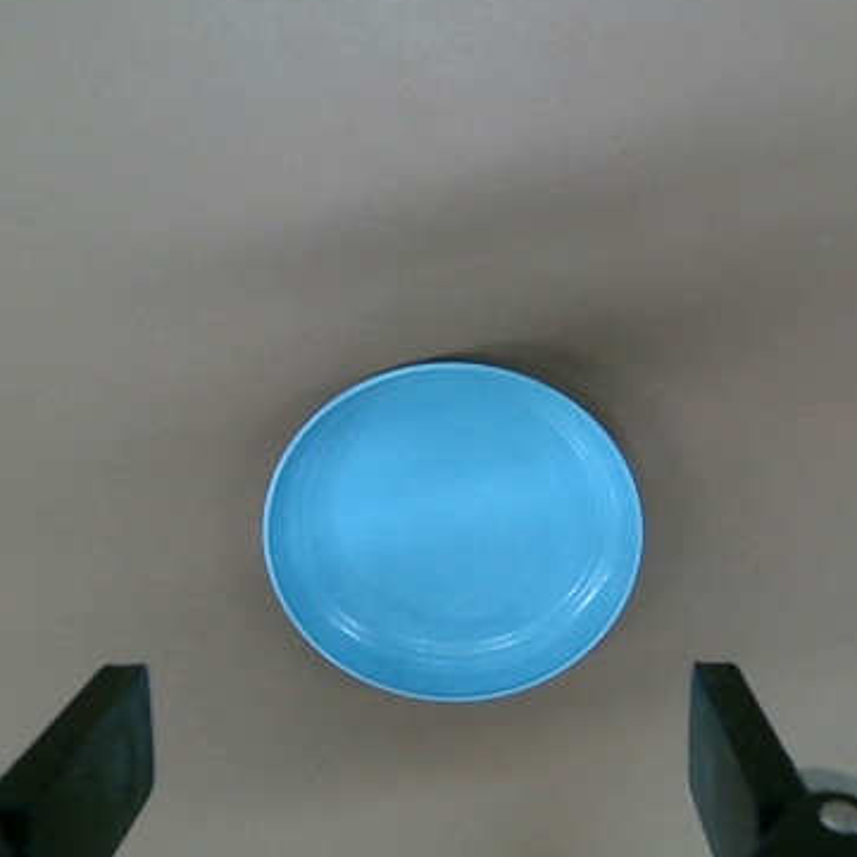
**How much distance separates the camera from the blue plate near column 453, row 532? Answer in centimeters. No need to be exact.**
I'd estimate 50cm.

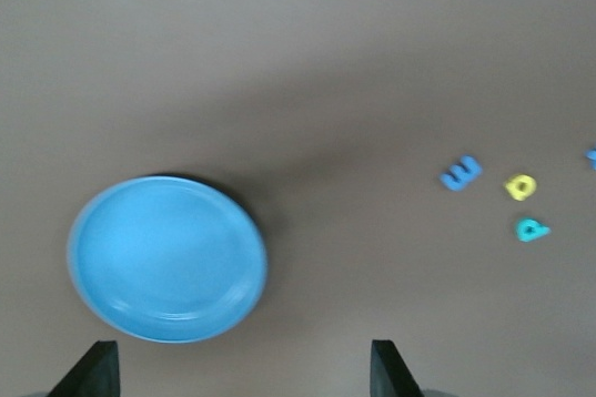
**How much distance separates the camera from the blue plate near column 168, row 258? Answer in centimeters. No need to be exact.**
I'd estimate 46cm.

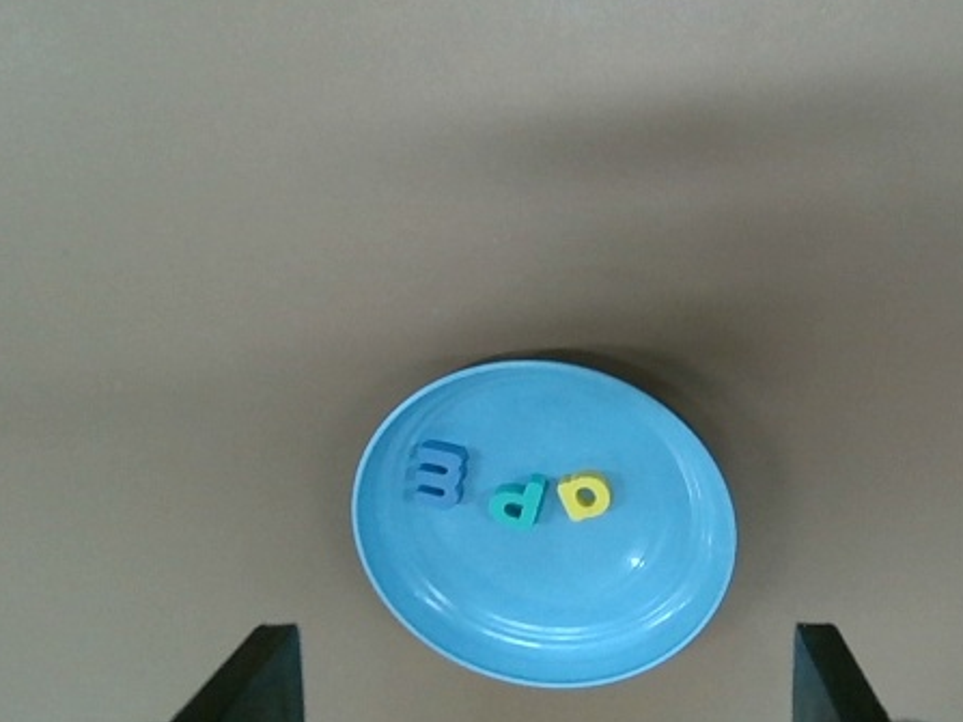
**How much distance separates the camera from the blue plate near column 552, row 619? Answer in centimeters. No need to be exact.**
I'd estimate 46cm.

